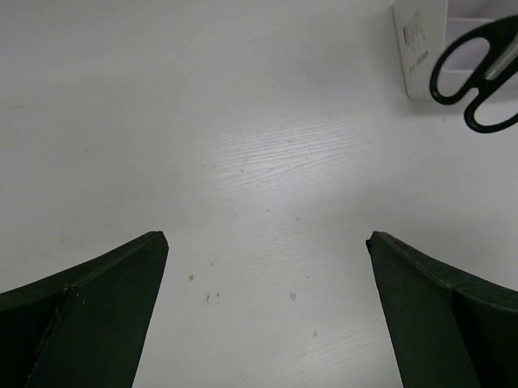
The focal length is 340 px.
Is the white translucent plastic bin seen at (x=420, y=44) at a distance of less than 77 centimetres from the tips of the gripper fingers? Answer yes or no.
yes
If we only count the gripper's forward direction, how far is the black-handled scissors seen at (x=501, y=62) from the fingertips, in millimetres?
about 124 millimetres
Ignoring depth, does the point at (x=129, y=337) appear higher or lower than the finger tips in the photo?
lower
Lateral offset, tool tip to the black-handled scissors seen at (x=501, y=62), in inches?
right: 5.8 inches
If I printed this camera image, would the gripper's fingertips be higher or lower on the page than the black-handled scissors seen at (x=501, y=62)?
lower
